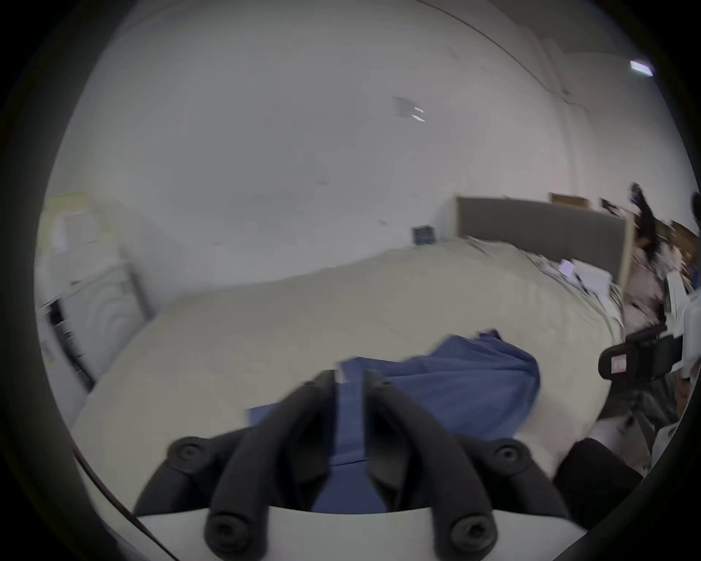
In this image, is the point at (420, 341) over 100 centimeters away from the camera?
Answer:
No.
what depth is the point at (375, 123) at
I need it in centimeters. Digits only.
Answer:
104
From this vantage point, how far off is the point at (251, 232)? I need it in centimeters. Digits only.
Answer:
102
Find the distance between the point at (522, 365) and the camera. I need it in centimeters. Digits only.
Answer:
30
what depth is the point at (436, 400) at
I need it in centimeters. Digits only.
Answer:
29
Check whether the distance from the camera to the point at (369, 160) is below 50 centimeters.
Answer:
No.
